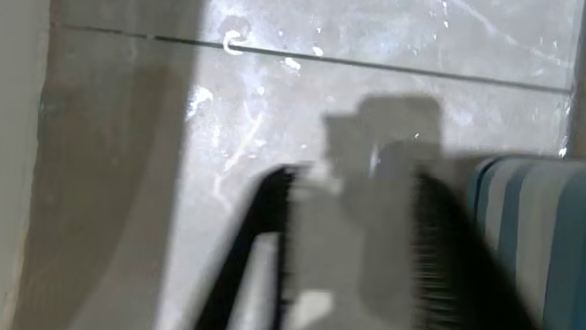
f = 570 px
Compute the depth of the surface at [408, 177] in camera coordinates. In cm, please.
=> 30.2 centimeters
What is the true 3D distance from the surface at [397, 146] to the surface at [530, 105]? In cm, please.
=> 7.6 centimeters
Compute the depth of the surface at [530, 105] in camera coordinates. In cm, please.
=> 30.9 centimeters
